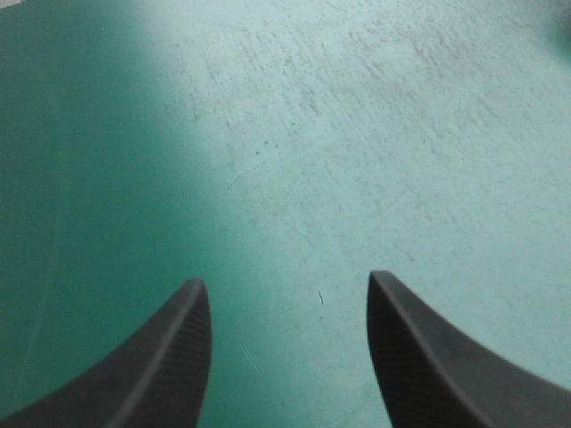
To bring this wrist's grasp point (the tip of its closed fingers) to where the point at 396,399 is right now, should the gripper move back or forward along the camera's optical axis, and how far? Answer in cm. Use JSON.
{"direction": "back", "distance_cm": 2.3}

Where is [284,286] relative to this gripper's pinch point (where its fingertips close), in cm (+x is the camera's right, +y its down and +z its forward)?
(0.0, 2.9, 16.3)

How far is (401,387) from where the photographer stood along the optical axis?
0.305ft

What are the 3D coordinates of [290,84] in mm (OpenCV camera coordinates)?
(8, -101, 415)

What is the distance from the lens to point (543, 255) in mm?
269

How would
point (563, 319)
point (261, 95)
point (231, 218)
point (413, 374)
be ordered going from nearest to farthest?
point (413, 374)
point (563, 319)
point (231, 218)
point (261, 95)

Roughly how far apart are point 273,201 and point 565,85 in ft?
0.82

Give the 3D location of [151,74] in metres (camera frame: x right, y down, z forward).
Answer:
(-0.136, -0.123, 0.461)

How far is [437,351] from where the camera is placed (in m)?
0.08

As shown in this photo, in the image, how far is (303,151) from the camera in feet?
1.17

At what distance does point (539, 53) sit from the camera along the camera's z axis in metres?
0.39

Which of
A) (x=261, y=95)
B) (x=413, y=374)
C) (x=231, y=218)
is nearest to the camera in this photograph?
(x=413, y=374)

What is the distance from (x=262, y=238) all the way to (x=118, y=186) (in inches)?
5.41

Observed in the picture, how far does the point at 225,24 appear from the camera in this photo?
19.75 inches

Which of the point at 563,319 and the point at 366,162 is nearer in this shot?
the point at 563,319

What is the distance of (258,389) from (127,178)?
0.675 ft

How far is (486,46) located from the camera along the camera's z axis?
0.40 metres

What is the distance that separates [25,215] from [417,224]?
0.30m

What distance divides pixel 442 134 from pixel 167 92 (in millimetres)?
260

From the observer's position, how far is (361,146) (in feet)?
1.15

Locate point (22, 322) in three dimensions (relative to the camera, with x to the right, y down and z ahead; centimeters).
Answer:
(-17.2, 8.7, 29.7)

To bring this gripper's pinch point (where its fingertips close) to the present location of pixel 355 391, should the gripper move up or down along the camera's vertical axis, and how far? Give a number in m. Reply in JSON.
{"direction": "down", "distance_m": 0.076}

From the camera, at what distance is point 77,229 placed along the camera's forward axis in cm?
34.1

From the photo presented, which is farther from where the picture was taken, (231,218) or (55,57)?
(55,57)

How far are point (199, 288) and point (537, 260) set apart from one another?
0.771 ft

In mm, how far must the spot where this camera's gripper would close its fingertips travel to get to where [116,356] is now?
50
